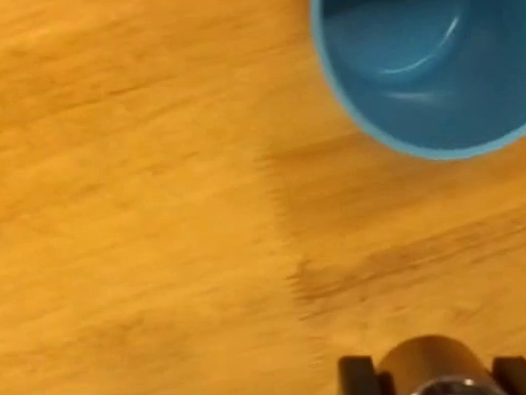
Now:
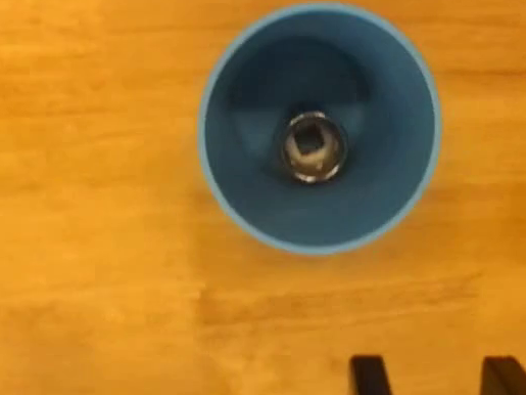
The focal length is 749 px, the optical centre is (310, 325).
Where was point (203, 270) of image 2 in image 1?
[297, 240]
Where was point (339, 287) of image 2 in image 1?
[450, 224]
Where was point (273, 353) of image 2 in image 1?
[390, 315]
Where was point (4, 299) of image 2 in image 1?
[89, 319]
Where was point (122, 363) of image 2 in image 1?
[228, 362]
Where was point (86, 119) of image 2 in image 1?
[135, 97]
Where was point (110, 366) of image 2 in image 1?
[216, 368]
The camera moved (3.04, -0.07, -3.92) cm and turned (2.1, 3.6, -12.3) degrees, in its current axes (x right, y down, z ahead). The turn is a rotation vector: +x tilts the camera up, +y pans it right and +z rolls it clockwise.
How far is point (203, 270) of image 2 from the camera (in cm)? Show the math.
Same point in image 1: (297, 240)
Lens distortion: small
Corrected for the turn = (297, 240) rotated by (-2.1, -3.6, 12.3) degrees = (266, 261)
Disparity in x = 266 - 203 = 63 px
Pixels from centre = 266 - 310 = -44 px
Depth = (focal length * move right - pixels from centre * move ahead) / disparity = (749 * 3.04 - (-44) * (-3.92)) / 63 = (2276.96 - 172.48) / 63 = 2104.48 / 63 = 33.4 cm
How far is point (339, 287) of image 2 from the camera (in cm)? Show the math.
Same point in image 1: (450, 224)
Lens distortion: small
Corrected for the turn = (450, 224) rotated by (-2.1, -3.6, 12.3) degrees = (417, 279)
Disparity in x = 417 - 339 = 78 px
Pixels from centre = 417 - 310 = 107 px
Depth = (focal length * move right - pixels from centre * move ahead) / disparity = (749 * 3.04 - 107 * (-3.92)) / 78 = (2276.96 - (-419.44)) / 78 = 2696.4 / 78 = 34.6 cm
